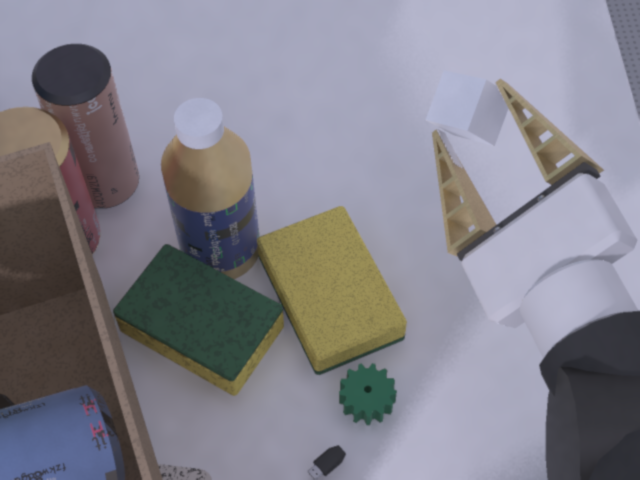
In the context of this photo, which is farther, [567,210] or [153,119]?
[153,119]

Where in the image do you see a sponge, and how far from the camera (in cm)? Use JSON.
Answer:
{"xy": [331, 290], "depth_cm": 76.7}

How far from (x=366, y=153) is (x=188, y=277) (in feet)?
0.600

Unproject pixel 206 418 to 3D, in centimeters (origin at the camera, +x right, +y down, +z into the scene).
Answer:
(-7.7, 12.1, 74.7)

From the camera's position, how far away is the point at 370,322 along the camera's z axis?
2.472 feet

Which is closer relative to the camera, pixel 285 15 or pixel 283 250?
pixel 283 250

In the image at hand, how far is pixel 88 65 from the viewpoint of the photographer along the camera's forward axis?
0.735 m

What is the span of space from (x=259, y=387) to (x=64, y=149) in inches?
8.16

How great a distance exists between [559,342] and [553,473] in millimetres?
76

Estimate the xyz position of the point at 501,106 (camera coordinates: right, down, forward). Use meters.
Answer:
(0.119, -0.088, 0.723)

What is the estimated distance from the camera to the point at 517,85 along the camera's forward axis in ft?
2.928

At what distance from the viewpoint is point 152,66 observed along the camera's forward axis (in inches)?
35.71

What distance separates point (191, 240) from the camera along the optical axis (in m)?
0.758

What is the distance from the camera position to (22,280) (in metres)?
0.758

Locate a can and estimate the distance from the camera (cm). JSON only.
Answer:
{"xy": [89, 119], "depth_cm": 74.0}

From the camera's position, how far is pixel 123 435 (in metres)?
0.737

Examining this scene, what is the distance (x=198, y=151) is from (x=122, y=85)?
0.234m

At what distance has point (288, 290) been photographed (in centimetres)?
76.7

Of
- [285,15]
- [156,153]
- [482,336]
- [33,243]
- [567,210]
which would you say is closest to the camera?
[567,210]
